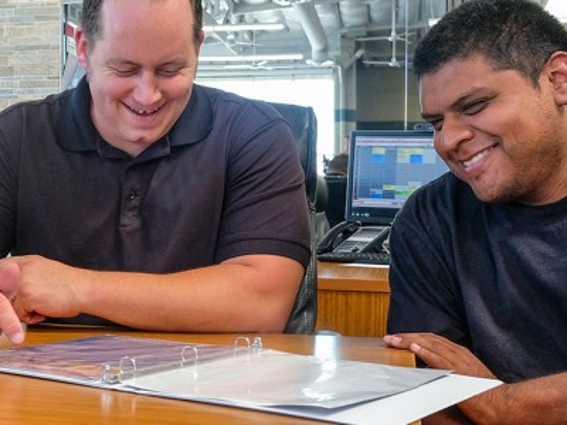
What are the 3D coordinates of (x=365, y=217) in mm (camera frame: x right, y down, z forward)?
(253, 16, 3582)

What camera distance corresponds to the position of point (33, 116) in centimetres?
162

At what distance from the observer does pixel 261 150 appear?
5.13 feet

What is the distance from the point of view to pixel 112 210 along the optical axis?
61.0 inches

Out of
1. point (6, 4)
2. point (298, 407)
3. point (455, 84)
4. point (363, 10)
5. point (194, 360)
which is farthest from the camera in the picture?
point (363, 10)

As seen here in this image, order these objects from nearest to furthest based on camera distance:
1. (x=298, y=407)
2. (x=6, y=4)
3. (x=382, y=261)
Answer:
(x=298, y=407) < (x=382, y=261) < (x=6, y=4)

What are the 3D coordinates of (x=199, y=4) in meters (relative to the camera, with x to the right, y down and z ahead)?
(-0.12, -0.29, 1.55)

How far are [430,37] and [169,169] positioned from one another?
40cm

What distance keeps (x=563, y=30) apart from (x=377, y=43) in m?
8.30

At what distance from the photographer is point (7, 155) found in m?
1.57

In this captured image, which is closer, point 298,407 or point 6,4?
point 298,407

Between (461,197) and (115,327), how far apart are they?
55cm

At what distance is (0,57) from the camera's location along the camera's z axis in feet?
16.7

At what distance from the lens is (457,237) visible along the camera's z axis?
155cm

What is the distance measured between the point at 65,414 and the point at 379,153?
112 inches

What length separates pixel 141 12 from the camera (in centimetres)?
144

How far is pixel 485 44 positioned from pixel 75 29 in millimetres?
588

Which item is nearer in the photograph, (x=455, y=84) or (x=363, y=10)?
(x=455, y=84)

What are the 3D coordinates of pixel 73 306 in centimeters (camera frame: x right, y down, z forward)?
(-23, 10, 120)

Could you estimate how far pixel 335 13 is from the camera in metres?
10.1

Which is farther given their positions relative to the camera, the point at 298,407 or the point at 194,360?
the point at 194,360

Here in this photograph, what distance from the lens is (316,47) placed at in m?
11.1

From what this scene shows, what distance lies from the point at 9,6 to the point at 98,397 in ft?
14.8
